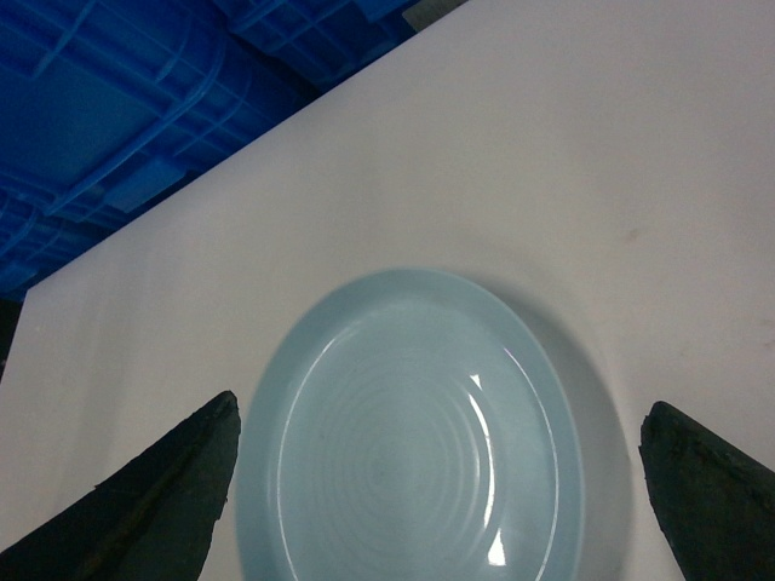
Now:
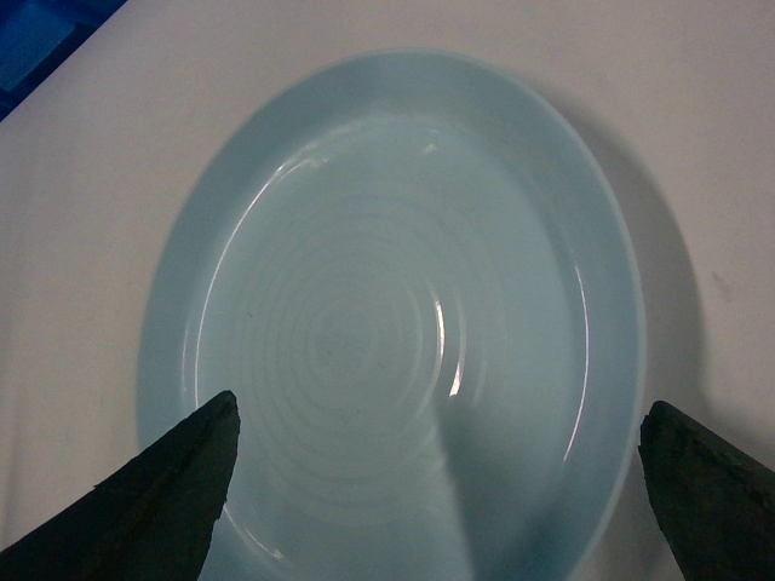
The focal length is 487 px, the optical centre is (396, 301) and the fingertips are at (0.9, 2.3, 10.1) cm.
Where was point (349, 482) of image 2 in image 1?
[394, 573]
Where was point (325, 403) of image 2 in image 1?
[378, 511]
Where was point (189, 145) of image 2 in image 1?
[273, 288]
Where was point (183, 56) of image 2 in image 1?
[270, 215]
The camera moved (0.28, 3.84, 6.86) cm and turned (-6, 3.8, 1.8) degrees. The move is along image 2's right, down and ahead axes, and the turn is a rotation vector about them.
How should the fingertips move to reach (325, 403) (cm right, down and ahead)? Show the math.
Match in image 1: (378, 511)
Lens distortion: small
Without the rotation = (378, 511) rotated by (6, -3.8, -1.8) degrees = (352, 455)
Parallax in y = 455 − 403 = 52 px
Pixels from centre = 455 − 301 = 154 px
Depth = (focal length × move down − pixels from centre × move ahead) / parallax = (487 × 3.84 − 154 × 6.86) / 52 = (1870.08 − 1056.44) / 52 = 813.64 / 52 = 15.6 cm
Right of the camera = (x − centre x) × depth / focal length = (325 − 396) × 15.6 / 487 = -2.3 cm
Down from the camera = (y − centre y) × depth / focal length = (403 − 301) × 15.6 / 487 = 3.3 cm
From the fingertips = (right, down, depth) − fingertips = (-2.3, 3.3, 15.6) − (0.9, 2.3, 10.1) = (-3.2, 1.0, 5.5) cm
Would the fingertips close on that exact spot? no
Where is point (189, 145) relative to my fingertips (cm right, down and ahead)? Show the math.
Match in image 1: (273, 288)
Lens distortion: small
Without the rotation = (273, 288) rotated by (6, -3.8, -1.8) degrees = (236, 240)
Parallax in y = 240 − 145 = 95 px
Pixels from centre = 240 − 301 = -61 px
Depth = (focal length × move down − pixels from centre × move ahead) / parallax = (487 × 3.84 − (-61) × 6.86) / 95 = (1870.08 − (-418.46)) / 95 = 2288.54 / 95 = 24.1 cm
Right of the camera = (x − centre x) × depth / focal length = (189 − 396) × 24.1 / 487 = -10.2 cm
Down from the camera = (y − centre y) × depth / focal length = (145 − 301) × 24.1 / 487 = -7.7 cm
From the fingertips = (right, down, depth) − fingertips = (-10.2, -7.7, 24.1) − (0.9, 2.3, 10.1) = (-11.1, -10.0, 14.0) cm
Would the fingertips close on that exact spot? no
